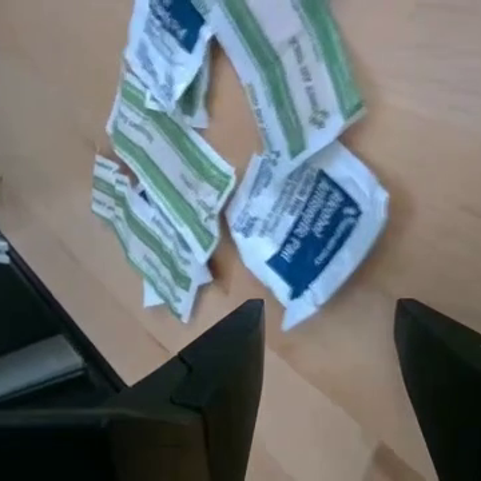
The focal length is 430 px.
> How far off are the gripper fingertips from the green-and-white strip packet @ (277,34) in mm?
About 77 mm
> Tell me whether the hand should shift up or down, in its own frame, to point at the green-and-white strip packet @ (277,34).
Up
